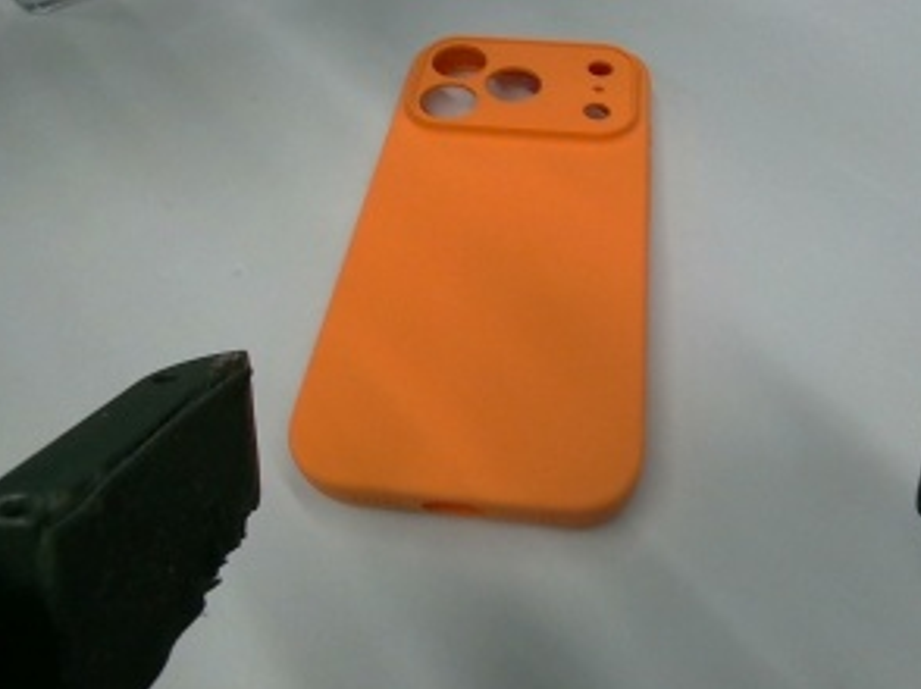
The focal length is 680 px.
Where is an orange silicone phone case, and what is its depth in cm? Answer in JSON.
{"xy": [471, 405], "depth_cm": 14.4}
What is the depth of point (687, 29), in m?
0.24
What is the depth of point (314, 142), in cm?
21.0
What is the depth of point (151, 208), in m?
0.20
